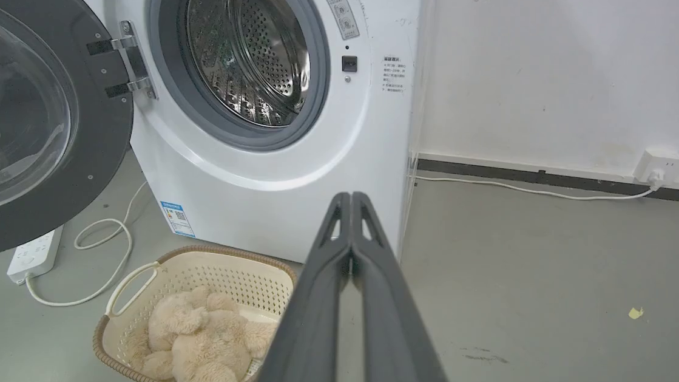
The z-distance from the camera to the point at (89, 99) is 489 mm.
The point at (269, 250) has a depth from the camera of 713 mm.
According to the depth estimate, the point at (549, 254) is 723 mm from the camera.
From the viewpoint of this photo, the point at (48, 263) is 765 mm away.
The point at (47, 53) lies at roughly 425 mm from the camera.
